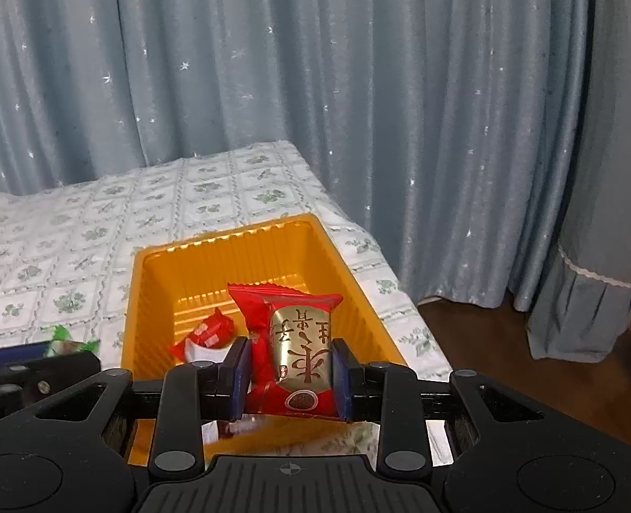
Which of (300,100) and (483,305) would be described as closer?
(300,100)

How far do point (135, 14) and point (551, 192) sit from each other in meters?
1.265

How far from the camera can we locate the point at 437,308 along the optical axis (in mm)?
1478

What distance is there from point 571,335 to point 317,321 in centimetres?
136.4

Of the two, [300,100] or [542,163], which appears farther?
[542,163]

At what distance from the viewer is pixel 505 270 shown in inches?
52.56

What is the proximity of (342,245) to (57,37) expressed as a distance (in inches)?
32.09

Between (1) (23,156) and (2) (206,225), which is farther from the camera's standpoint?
(1) (23,156)

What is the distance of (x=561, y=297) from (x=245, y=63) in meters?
1.164

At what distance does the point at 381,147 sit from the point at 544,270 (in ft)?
2.527

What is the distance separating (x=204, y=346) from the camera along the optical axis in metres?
0.350

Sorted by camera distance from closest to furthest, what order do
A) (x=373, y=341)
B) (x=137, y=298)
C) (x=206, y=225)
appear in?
1. (x=373, y=341)
2. (x=137, y=298)
3. (x=206, y=225)

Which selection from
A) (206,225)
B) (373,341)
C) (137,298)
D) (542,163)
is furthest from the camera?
(542,163)

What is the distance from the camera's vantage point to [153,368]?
320mm

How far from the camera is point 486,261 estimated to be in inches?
52.67

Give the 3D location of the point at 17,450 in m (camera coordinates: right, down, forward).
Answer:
(-0.051, 0.034, 0.047)

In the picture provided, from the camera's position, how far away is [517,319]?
1.397 meters

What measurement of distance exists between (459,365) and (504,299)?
0.403 m

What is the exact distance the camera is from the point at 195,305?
1.435ft

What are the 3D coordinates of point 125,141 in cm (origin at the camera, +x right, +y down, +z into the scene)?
(-42.1, -25.8, 78.1)

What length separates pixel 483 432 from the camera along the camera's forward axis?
6.3cm

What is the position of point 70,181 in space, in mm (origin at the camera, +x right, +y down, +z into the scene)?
(-623, -192, 852)

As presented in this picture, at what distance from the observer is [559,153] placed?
1032 millimetres
